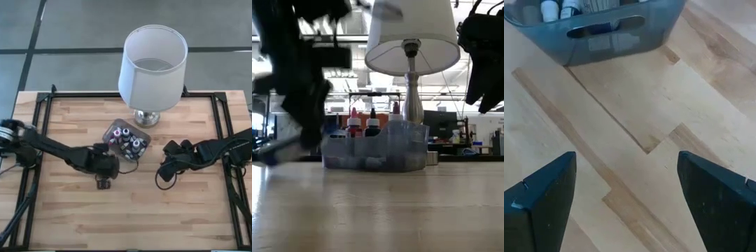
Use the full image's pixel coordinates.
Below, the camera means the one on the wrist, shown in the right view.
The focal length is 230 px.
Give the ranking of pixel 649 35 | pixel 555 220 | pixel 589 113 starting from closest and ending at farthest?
pixel 555 220 → pixel 649 35 → pixel 589 113

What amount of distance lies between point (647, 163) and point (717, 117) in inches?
2.99

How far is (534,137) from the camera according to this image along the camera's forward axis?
0.699ft

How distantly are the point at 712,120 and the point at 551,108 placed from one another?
0.153 m

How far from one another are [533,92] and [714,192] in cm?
19.5

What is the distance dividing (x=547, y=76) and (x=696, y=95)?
0.146 meters

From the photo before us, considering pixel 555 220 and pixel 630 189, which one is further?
pixel 630 189

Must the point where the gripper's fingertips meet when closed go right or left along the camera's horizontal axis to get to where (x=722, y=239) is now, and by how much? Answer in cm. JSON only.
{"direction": "right", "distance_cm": 3.0}

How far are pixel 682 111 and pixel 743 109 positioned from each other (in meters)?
0.054

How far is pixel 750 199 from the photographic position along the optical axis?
0.068m

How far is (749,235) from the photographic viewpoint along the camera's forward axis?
69mm

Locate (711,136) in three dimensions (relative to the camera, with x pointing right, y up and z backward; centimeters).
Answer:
(7.3, -0.9, -21.1)

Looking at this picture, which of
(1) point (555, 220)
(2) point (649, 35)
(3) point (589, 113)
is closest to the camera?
(1) point (555, 220)

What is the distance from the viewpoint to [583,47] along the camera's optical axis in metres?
0.189

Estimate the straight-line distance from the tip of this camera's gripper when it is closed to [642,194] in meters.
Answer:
0.102

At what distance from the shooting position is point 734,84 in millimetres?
219

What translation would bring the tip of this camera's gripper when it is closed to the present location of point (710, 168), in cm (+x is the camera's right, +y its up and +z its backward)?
(2.9, 0.2, 1.9)

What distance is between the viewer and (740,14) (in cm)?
23.1

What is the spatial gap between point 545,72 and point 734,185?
8.03 inches

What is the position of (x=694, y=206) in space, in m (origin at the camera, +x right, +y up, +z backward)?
(0.028, -0.036, -0.103)

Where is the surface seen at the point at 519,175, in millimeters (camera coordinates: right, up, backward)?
(-104, -47, -207)

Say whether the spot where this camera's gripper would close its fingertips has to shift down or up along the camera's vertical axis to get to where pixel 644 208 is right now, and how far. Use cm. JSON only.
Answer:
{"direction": "down", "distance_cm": 5.4}

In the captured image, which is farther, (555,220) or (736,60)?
(736,60)

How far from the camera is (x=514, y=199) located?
0.060 m

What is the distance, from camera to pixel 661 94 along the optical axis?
0.716 ft

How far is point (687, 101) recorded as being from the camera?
0.712 feet

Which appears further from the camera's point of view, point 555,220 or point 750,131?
point 750,131
